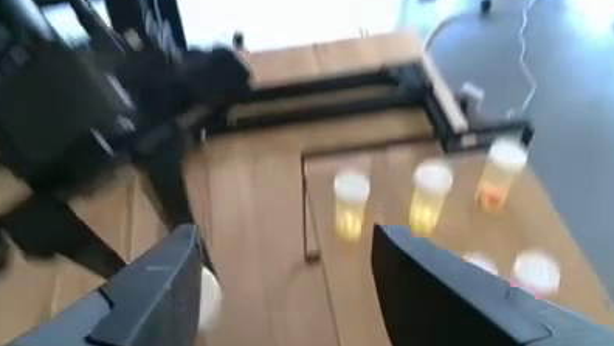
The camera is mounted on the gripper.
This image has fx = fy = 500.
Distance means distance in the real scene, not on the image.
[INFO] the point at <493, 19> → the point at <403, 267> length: 237 cm
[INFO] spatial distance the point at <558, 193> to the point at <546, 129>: 28 cm
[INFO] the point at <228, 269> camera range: 57 cm
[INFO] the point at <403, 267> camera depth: 9 cm
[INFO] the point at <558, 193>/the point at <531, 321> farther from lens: the point at <558, 193>
